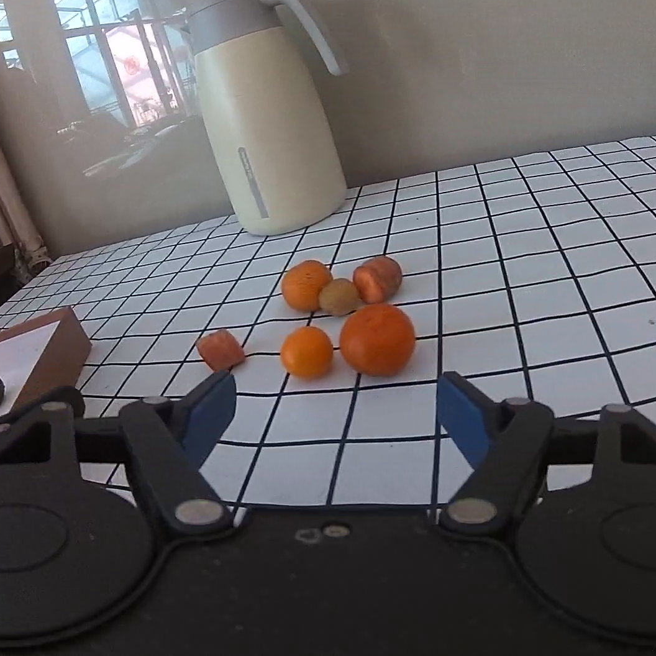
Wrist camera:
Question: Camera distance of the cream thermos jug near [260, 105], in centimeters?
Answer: 43.5 centimeters.

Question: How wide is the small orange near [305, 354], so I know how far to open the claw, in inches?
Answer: 1.2 inches.

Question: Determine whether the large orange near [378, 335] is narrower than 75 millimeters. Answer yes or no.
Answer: Yes.

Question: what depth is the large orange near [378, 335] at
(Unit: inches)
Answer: 9.5 inches.

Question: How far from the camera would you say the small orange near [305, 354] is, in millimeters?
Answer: 260 millimeters.

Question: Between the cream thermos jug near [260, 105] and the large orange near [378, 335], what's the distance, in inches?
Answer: 11.6 inches.

